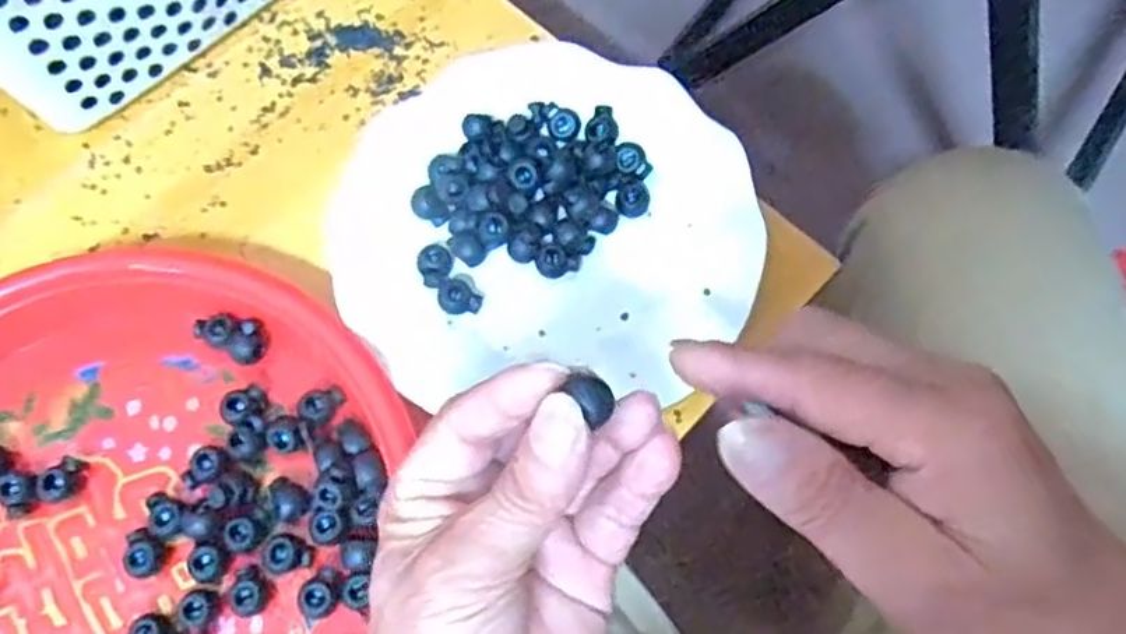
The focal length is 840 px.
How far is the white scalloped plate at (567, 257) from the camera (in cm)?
37.8
